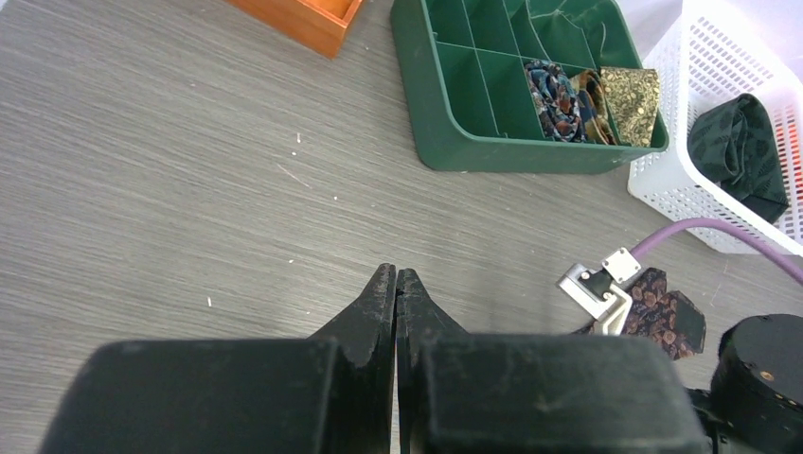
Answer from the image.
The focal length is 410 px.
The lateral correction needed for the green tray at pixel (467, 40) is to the right.
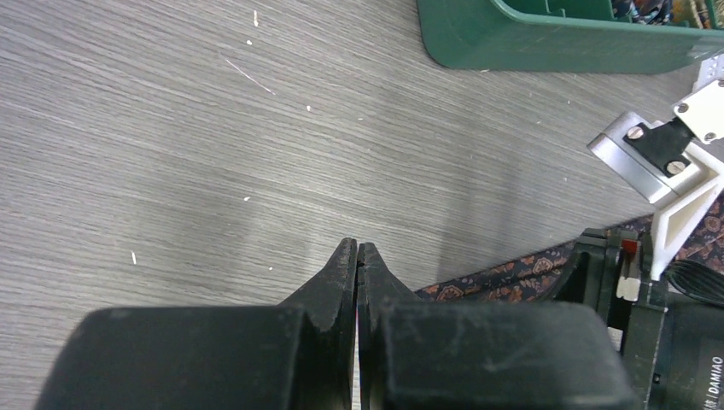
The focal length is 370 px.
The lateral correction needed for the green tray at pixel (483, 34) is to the right.
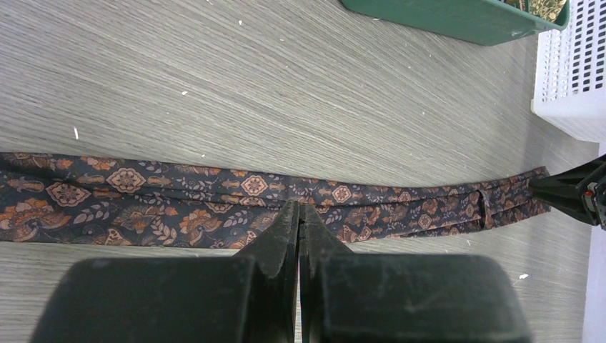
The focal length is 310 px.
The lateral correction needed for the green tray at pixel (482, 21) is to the right.
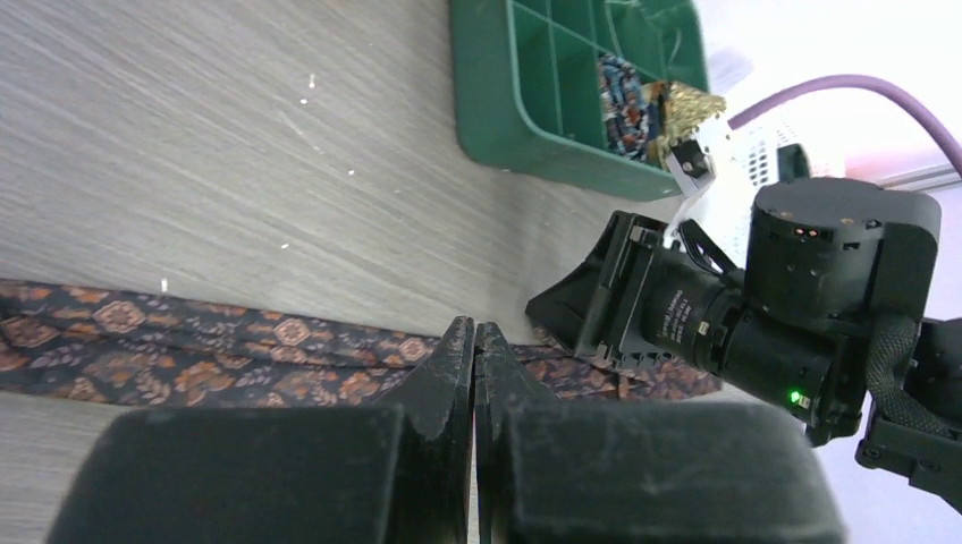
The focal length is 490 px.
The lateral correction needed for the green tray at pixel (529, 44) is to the right.
